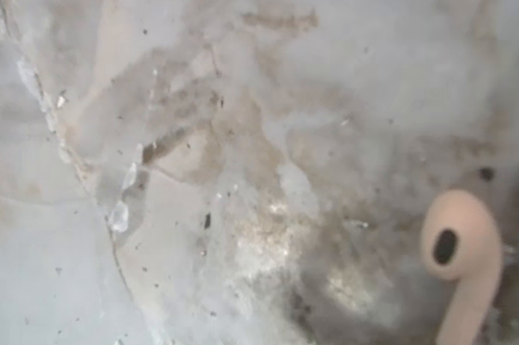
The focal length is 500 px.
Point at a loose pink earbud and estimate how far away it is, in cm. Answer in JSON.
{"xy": [464, 272], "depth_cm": 10.1}
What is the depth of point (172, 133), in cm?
12.9
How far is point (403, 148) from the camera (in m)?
0.10
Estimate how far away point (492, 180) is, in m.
0.10
